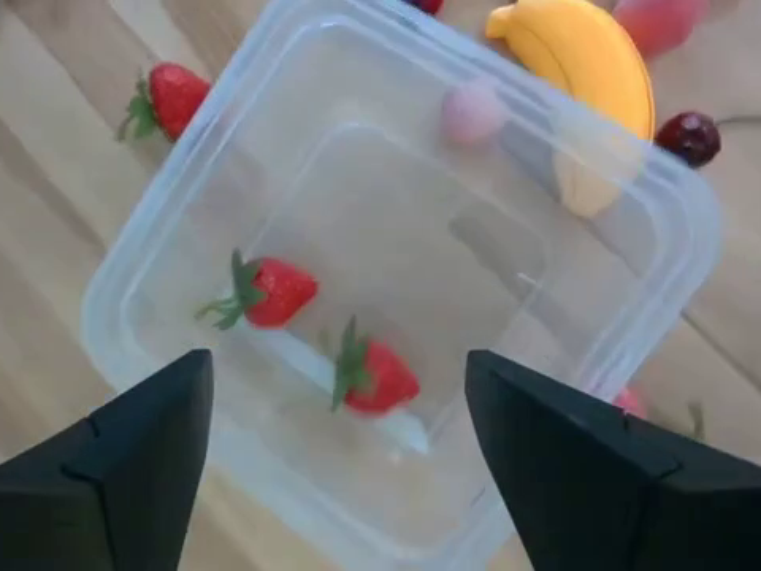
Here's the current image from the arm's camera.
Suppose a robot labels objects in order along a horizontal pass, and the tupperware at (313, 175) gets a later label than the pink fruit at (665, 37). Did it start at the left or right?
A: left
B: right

B

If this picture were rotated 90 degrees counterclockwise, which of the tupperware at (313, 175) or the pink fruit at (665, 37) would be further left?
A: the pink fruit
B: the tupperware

A

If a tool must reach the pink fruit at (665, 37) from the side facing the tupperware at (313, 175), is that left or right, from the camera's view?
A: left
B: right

A

